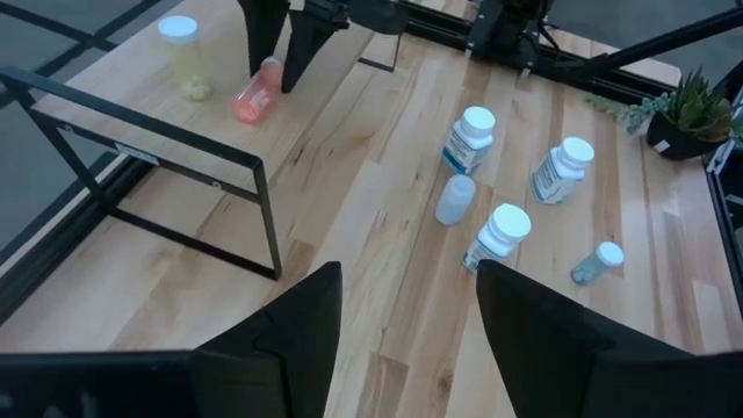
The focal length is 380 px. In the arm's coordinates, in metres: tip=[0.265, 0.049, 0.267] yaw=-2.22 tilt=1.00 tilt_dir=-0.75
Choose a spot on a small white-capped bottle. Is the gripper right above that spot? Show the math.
Small white-capped bottle: pixel (558, 175)
Going straight down, the gripper lands: below the picture
Error right in the picture ≈ 0.252 m
Error up in the picture ≈ 0.263 m
Picture right, in the arm's axes = (cos(yaw), sin(yaw)) = (cos(-2.22), sin(-2.22)) = (-0.605, -0.797)
Picture up, in the arm's axes = (-sin(yaw), cos(yaw)) = (0.797, -0.605)
Move = error right × picture right + error up × picture up = 0.252 × (-0.605, -0.797) + 0.263 × (0.797, -0.605) = (0.057, -0.360) m
Target = tip + move = (0.265, 0.049) + (0.057, -0.360) = (0.322, -0.311) m
Length of the move = √(0.057² + (-0.360)²) = 0.364 m
Lined up (within 0.02 m)? 0.364 ≥ 0.02, so no
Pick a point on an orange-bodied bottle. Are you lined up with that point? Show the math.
Orange-bodied bottle: pixel (253, 102)
Going straight down, the gripper lands: below the picture
Error right in the picture ≈ -0.094 m
Error up in the picture ≈ 0.210 m
Picture right, in the arm's axes = (cos(yaw), sin(yaw)) = (cos(-2.22), sin(-2.22)) = (-0.605, -0.797)
Picture up, in the arm's axes = (-sin(yaw), cos(yaw)) = (0.797, -0.605)
Move = error right × picture right + error up × picture up = -0.094 × (-0.605, -0.797) + 0.210 × (0.797, -0.605) = (0.224, -0.052) m
Target = tip + move = (0.265, 0.049) + (0.224, -0.052) = (0.489, -0.003) m
Length of the move = √(0.224² + (-0.052)²) = 0.230 m
Lined up (within 0.02 m)? 0.230 ≥ 0.02, so no
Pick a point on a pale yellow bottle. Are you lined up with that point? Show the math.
Pale yellow bottle: pixel (177, 27)
Going straight down, the gripper lands: below the picture
Error right in the picture ≈ -0.147 m
Error up in the picture ≈ 0.224 m
Picture right, in the arm's axes = (cos(yaw), sin(yaw)) = (cos(-2.22), sin(-2.22)) = (-0.605, -0.797)
Picture up, in the arm's axes = (-sin(yaw), cos(yaw)) = (0.797, -0.605)
Move = error right × picture right + error up × picture up = -0.147 × (-0.605, -0.797) + 0.224 × (0.797, -0.605) = (0.267, -0.018) m
Target = tip + move = (0.265, 0.049) + (0.267, -0.018) = (0.532, 0.031) m
Length of the move = √(0.267² + (-0.018)²) = 0.268 m
Lined up (within 0.02 m)? 0.268 ≥ 0.02, so no
